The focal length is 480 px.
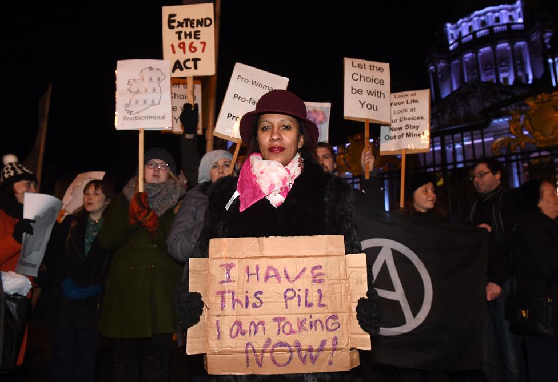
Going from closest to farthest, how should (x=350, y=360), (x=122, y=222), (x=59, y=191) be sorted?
(x=350, y=360), (x=122, y=222), (x=59, y=191)

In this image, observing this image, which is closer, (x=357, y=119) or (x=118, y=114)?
(x=118, y=114)

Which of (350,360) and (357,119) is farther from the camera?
(357,119)

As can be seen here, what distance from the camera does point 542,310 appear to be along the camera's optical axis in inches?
156

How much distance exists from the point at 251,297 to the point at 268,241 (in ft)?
0.88

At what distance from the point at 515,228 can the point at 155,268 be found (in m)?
3.20

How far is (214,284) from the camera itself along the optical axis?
7.20 ft

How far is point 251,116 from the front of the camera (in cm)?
280

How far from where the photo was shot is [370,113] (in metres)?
5.48

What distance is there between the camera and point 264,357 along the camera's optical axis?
2.14 metres

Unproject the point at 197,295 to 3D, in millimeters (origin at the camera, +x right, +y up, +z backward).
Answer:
(-381, -489, -2238)

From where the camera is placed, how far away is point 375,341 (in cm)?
416

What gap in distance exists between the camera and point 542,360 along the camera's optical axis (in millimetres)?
4047

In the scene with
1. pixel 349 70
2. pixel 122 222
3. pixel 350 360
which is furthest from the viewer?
pixel 349 70

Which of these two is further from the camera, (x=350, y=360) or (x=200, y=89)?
(x=200, y=89)

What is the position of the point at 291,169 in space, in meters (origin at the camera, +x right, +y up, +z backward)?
(0.07, 0.11, -2.58)

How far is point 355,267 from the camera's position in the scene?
2.21m

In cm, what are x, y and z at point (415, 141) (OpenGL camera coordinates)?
(162, 59, -568)

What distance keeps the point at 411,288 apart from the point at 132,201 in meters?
2.50

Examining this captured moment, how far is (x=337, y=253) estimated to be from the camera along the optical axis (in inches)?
86.3

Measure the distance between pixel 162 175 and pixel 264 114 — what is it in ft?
6.32

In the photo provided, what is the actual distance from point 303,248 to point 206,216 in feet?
2.16

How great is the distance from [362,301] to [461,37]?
242ft
